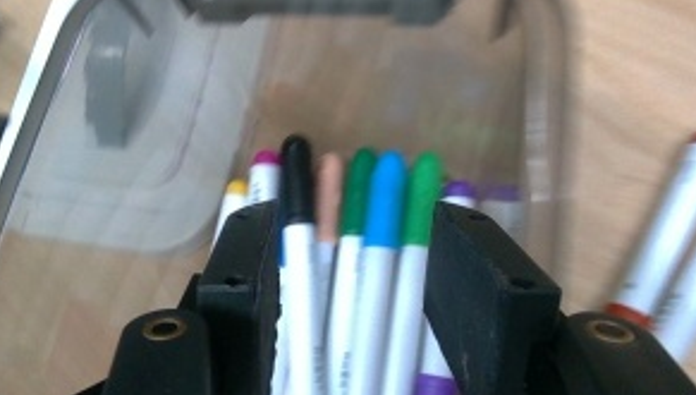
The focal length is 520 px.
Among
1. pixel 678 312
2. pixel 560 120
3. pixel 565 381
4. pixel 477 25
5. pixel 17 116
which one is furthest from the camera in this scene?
pixel 17 116

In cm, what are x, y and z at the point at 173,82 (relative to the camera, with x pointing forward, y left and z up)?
(31.7, 10.8, 7.1)

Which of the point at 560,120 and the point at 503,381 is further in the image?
the point at 560,120

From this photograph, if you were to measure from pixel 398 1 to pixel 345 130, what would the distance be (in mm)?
120

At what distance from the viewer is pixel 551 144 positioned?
13.1 centimetres

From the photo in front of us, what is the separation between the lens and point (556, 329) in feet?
0.251

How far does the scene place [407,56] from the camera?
0.297 meters

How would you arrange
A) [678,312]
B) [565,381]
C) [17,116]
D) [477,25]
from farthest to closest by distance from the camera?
[17,116]
[678,312]
[477,25]
[565,381]

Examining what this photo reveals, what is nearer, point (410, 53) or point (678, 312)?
point (678, 312)

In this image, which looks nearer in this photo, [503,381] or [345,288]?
[503,381]

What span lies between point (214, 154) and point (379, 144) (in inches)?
3.66

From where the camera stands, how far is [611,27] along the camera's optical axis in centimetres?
27.9

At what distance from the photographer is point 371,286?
231mm

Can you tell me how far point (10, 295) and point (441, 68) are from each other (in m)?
0.230

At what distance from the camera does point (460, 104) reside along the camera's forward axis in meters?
0.280

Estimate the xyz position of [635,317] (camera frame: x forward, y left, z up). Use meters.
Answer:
(0.217, -0.115, -0.049)

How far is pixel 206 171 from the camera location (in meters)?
0.288

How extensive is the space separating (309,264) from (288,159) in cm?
5.3

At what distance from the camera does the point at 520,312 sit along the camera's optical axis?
0.075 metres

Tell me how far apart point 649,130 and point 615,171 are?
1.00 inches

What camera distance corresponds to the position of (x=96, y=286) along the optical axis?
28.6cm

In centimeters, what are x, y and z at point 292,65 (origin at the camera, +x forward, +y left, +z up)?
(30.9, 3.3, 7.7)

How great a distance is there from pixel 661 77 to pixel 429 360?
0.578ft
